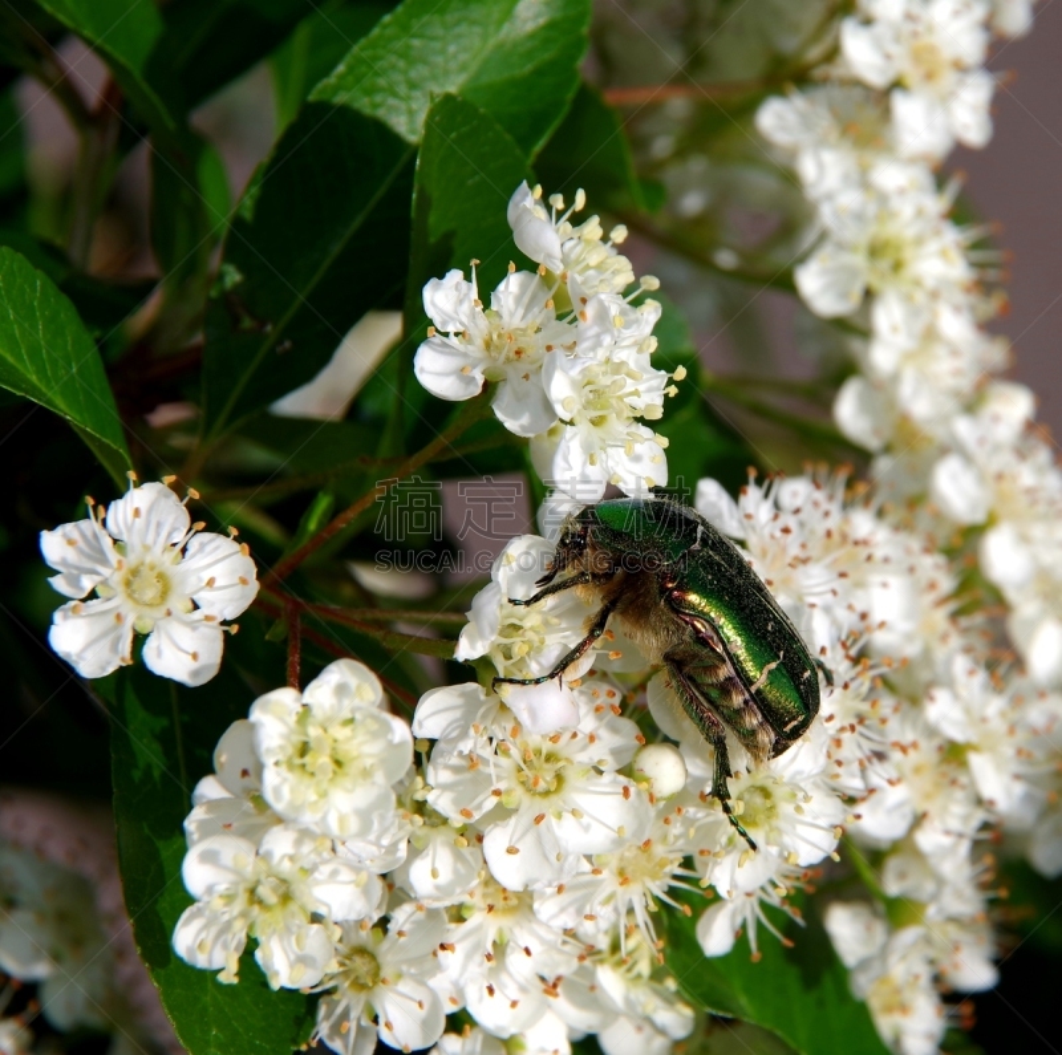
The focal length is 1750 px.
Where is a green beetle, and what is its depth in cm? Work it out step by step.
Location: (690, 623)
Opposite edges: (582, 511), (799, 737)
Size in the image = sqrt((799 - 582)^2 + (737 - 511)^2) = 313 px
Physical size: about 1.8 cm
Distance = focal length * physical size / size in the image = 1750 * 1.8 / 313 = 10.1 cm
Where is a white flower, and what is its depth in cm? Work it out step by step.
Location: (547, 794)
Opposite edges: (454, 820), (637, 746)
Size in the image = sqrt((637 - 454)^2 + (820 - 746)^2) = 197 px
Physical size: about 1.1 cm
Distance = focal length * physical size / size in the image = 1750 * 1.1 / 197 = 9.8 cm
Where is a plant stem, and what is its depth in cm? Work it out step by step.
Location: (380, 490)
Opposite edges: (266, 585), (489, 400)
Size in the image = sqrt((489 - 266)^2 + (585 - 400)^2) = 290 px
Physical size: about 1.7 cm
Distance = focal length * physical size / size in the image = 1750 * 1.7 / 290 = 10.3 cm
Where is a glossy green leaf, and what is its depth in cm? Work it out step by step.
Location: (462, 199)
Opposite edges: (417, 332), (475, 106)
Size in the image = sqrt((475 - 417)^2 + (332 - 106)^2) = 233 px
Physical size: about 1.4 cm
Distance = focal length * physical size / size in the image = 1750 * 1.4 / 233 = 10.5 cm
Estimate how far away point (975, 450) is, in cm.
13.7
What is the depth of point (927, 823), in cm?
11.9
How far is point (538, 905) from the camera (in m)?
0.097
